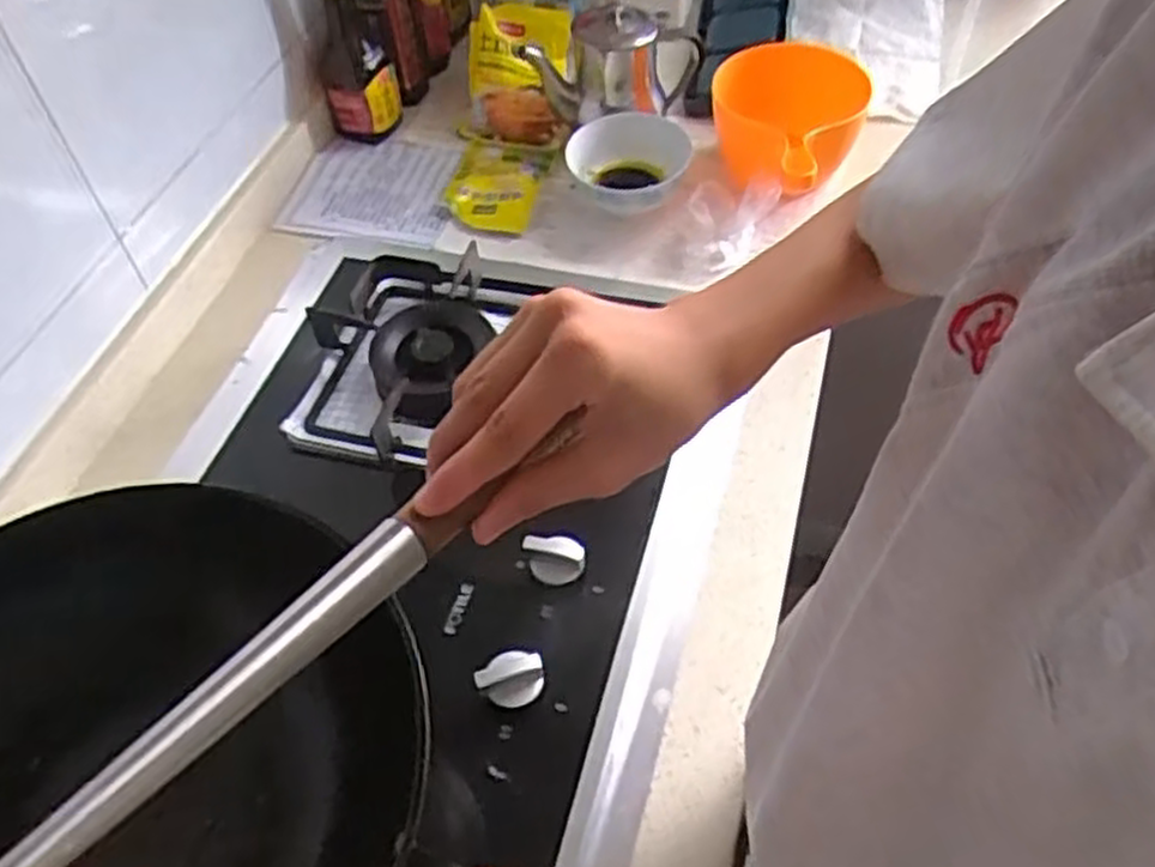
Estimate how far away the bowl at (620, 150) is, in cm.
95.5
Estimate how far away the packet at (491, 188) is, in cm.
98.3
